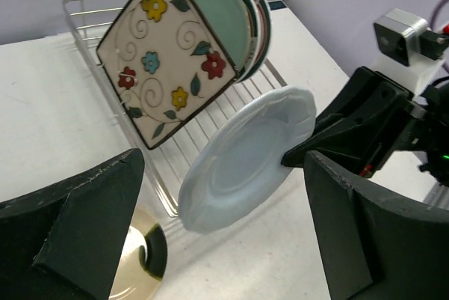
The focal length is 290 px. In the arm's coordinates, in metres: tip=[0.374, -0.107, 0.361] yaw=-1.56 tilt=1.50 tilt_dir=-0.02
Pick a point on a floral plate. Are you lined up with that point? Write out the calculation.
Floral plate: pixel (166, 62)
Going straight down, the gripper lands at: (182, 204)
Offset right in the picture: about -0.021 m
Offset up in the picture: about 0.256 m
Picture right, in the arm's axes = (cos(yaw), sin(yaw)) = (cos(-1.56), sin(-1.56)) = (0.011, -1.000)
Picture up, in the arm's axes = (-sin(yaw), cos(yaw)) = (1.000, 0.011)
Move = offset right * picture right + offset up * picture up = -0.021 * (0.011, -1.000) + 0.256 * (1.000, 0.011) = (0.256, 0.024) m
New position = tip + move = (0.374, -0.107) + (0.256, 0.024) = (0.630, -0.083) m
Distance to move = sqrt(0.256^2 + 0.024^2) = 0.257 m
Lined up (within 0.02 m)? 0.257 >= 0.02, so no
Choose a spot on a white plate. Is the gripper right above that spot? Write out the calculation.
White plate: pixel (237, 172)
Going straight down, the gripper lands at: (182, 204)
Offset right in the picture: about 0.044 m
Offset up in the picture: about 0.036 m
Picture right, in the arm's axes = (cos(yaw), sin(yaw)) = (cos(-1.56), sin(-1.56)) = (0.011, -1.000)
Picture up, in the arm's axes = (-sin(yaw), cos(yaw)) = (1.000, 0.011)
Move = offset right * picture right + offset up * picture up = 0.044 * (0.011, -1.000) + 0.036 * (1.000, 0.011) = (0.036, -0.044) m
New position = tip + move = (0.374, -0.107) + (0.036, -0.044) = (0.410, -0.151) m
Distance to move = sqrt(0.036^2 + (-0.044)^2) = 0.057 m
Lined up (within 0.02 m)? 0.057 >= 0.02, so no
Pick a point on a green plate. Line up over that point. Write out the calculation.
Green plate: pixel (222, 7)
Going straight down, the gripper lands at: (182, 204)
Offset right in the picture: about 0.050 m
Offset up in the picture: about 0.383 m
Picture right, in the arm's axes = (cos(yaw), sin(yaw)) = (cos(-1.56), sin(-1.56)) = (0.011, -1.000)
Picture up, in the arm's axes = (-sin(yaw), cos(yaw)) = (1.000, 0.011)
Move = offset right * picture right + offset up * picture up = 0.050 * (0.011, -1.000) + 0.383 * (1.000, 0.011) = (0.384, -0.046) m
New position = tip + move = (0.374, -0.107) + (0.384, -0.046) = (0.758, -0.153) m
Distance to move = sqrt(0.384^2 + (-0.046)^2) = 0.387 m
Lined up to begin with (within 0.02 m)? 0.387 >= 0.02, so no
